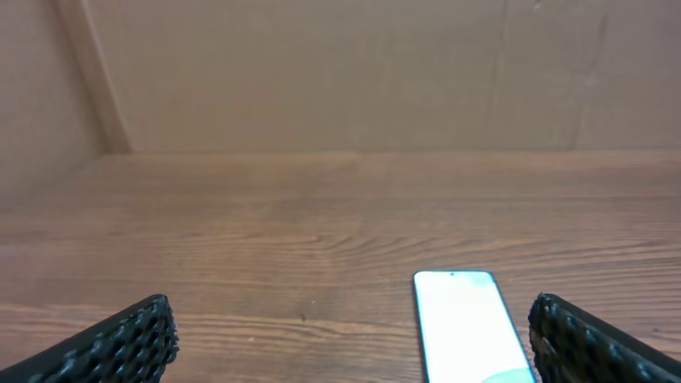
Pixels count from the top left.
Fingers up or down in cam image for the phone = Down
sensor-to-phone distance = 266 millimeters
